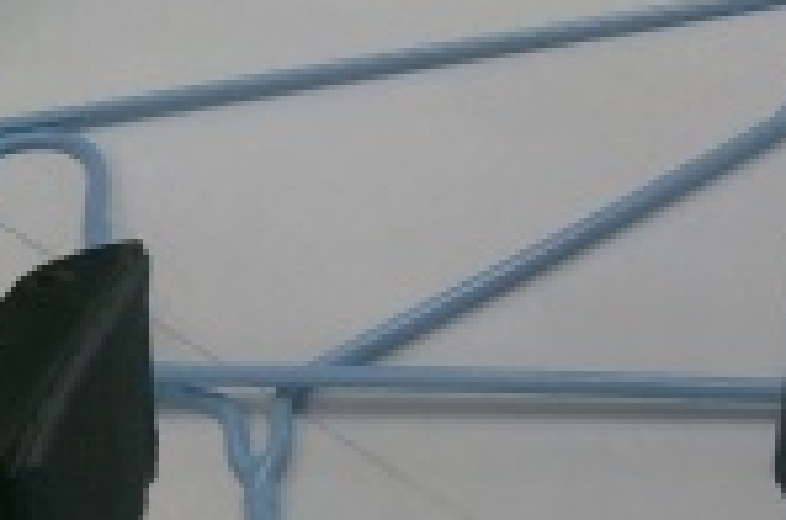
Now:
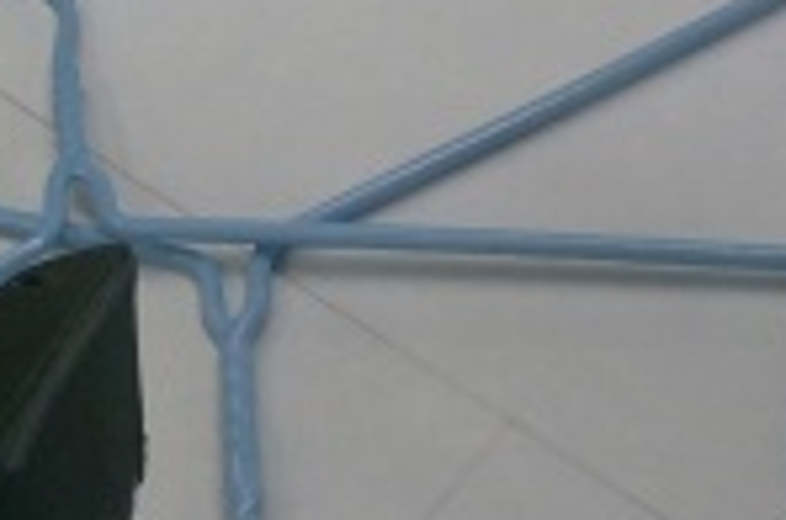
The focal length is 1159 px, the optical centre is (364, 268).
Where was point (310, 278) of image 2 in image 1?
[329, 417]
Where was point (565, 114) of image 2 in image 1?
[562, 257]
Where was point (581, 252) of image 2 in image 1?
[581, 387]
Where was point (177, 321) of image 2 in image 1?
[205, 459]
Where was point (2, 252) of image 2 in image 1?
hidden
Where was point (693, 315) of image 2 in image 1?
[687, 446]
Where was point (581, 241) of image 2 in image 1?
[581, 377]
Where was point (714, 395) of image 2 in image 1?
out of view
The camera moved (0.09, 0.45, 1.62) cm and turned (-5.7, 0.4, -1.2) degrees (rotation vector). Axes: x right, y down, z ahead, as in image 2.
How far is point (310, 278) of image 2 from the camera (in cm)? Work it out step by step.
Match in image 1: (329, 417)
Lens distortion: small
Corrected for the turn = (329, 417) rotated by (5.7, -0.4, 1.2) degrees = (319, 300)
Disparity in y = 300 - 278 = 22 px
Pixels from centre = 300 - 268 = 32 px
Depth = (focal length * move down - pixels from centre * move ahead) / disparity = (1159 * 0.45 - 32 * 1.62) / 22 = (521.55 - 51.84) / 22 = 469.71 / 22 = 21.4 cm
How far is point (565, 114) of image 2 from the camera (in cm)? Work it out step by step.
Match in image 1: (562, 257)
Lens distortion: small
Corrected for the turn = (562, 257) rotated by (5.7, -0.4, 1.2) degrees = (556, 145)
Disparity in y = 145 - 114 = 31 px
Pixels from centre = 145 - 268 = -123 px
Depth = (focal length * move down - pixels from centre * move ahead) / disparity = (1159 * 0.45 - (-123) * 1.62) / 31 = (521.55 - (-199.26)) / 31 = 720.81 / 31 = 23.3 cm
